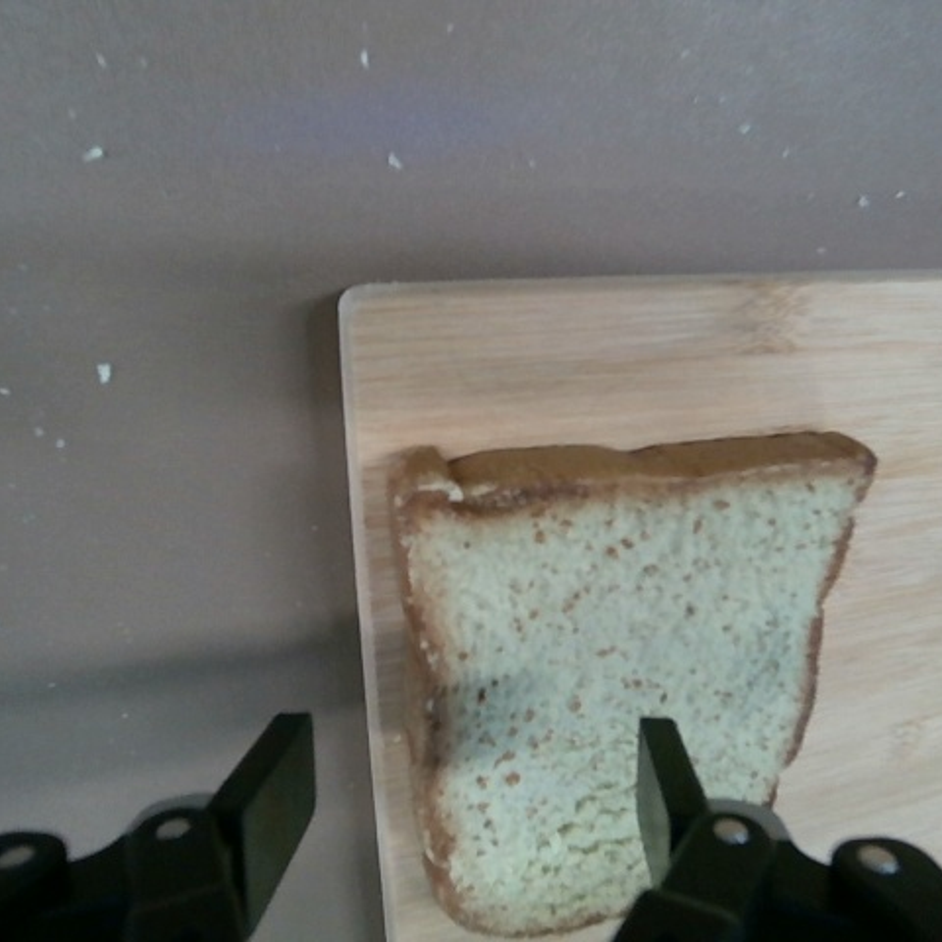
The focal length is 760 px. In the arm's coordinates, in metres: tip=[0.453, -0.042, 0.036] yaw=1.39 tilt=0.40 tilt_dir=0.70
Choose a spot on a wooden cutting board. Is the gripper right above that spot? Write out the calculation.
Wooden cutting board: at (683, 354)
Going straight down, the gripper lands at: (469, 722)
Offset right in the picture ≈ 0.058 m
Offset up in the picture ≈ 0.077 m
Picture right, in the arm's axes = (cos(yaw), sin(yaw)) = (cos(1.39), sin(1.39)) = (0.180, 0.984)
Picture up, in the arm's axes = (-sin(yaw), cos(yaw)) = (-0.984, 0.180)
Move = offset right · picture right + offset up · picture up = 0.058 · (0.180, 0.984) + 0.077 · (-0.984, 0.180) = (-0.065, 0.071) m
New position = tip + move = (0.453, -0.042) + (-0.065, 0.071) = (0.388, 0.029) m
Length of the move = √((-0.065)² + 0.071²) = 0.096 m
Lined up (within 0.02 m)? 0.096 ≥ 0.02, so no
